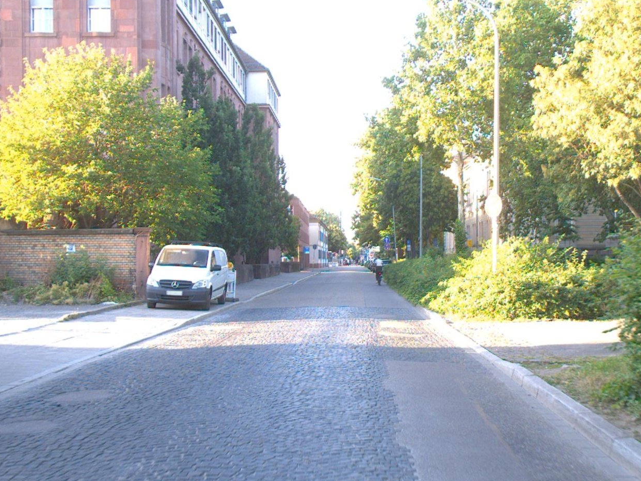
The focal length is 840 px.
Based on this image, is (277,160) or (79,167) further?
(277,160)

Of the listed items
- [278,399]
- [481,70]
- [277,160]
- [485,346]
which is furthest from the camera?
[277,160]

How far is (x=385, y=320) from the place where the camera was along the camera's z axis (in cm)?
2019

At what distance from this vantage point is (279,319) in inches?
829

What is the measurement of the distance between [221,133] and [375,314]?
23.2 meters

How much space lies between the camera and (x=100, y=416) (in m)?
8.21

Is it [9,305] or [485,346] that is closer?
[485,346]

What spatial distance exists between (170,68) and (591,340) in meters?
32.8

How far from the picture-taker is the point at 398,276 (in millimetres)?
44155

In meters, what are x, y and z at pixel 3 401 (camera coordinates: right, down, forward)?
(-3.49, 1.70, 9.44)

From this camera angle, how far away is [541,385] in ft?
30.4

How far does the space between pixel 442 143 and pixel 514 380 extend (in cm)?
3030

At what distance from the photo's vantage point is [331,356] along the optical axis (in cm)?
1247

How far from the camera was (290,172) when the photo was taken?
2771 inches

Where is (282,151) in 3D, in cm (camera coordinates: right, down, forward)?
(-316, -706, 7030)

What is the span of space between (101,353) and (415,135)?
93.9 ft

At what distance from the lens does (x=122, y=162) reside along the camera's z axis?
2761 centimetres

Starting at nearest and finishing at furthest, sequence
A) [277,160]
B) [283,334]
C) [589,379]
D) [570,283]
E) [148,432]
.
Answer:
1. [148,432]
2. [589,379]
3. [283,334]
4. [570,283]
5. [277,160]

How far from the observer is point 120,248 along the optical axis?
2799cm

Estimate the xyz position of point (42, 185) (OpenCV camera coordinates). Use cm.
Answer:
(-898, -169, 2778)

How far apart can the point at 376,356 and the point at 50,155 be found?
18517 millimetres

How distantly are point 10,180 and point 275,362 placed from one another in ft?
67.3

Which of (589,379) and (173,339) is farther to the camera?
(173,339)
